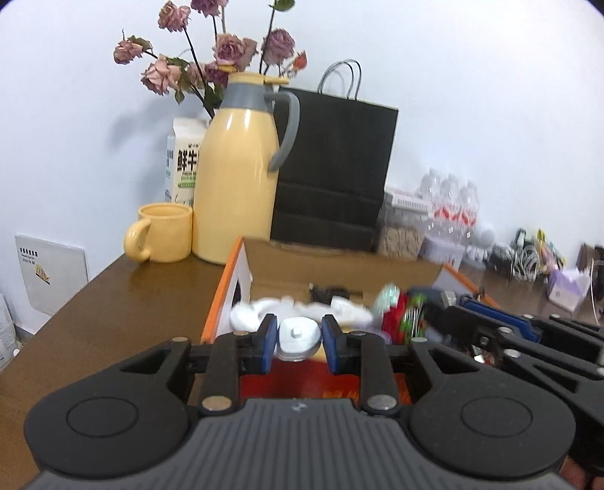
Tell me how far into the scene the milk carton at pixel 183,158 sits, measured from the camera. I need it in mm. About 470 mm from the camera.
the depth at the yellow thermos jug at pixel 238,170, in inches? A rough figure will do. Maybe 16 in.
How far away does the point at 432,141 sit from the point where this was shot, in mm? Roughly 640 mm.
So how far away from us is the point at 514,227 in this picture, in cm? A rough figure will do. It's 73 cm away.
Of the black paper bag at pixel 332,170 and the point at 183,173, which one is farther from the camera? The black paper bag at pixel 332,170 is the farther one.
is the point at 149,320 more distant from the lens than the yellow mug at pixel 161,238 No
